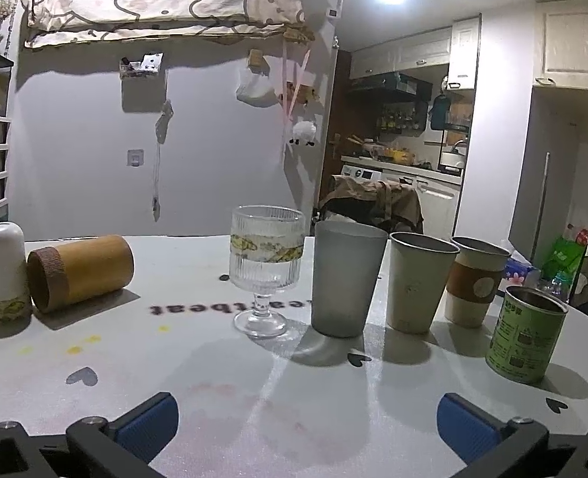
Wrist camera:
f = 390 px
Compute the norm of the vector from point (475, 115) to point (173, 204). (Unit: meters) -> ~1.717 meters
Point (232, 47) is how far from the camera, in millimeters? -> ~1232 millimeters
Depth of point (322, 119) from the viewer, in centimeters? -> ~140.4 centimeters
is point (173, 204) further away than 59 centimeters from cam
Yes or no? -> yes
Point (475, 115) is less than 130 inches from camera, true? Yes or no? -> yes
